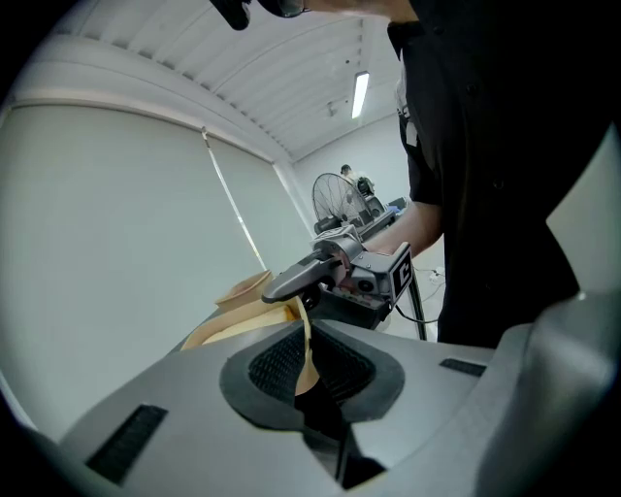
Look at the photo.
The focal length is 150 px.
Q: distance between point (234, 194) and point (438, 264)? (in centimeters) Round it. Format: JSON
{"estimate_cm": 255}
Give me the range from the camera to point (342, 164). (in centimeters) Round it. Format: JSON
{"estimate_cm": 325}
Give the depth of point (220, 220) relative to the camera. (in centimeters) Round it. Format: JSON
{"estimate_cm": 105}
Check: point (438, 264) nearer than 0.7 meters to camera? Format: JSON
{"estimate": false}
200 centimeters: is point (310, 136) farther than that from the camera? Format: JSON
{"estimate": true}
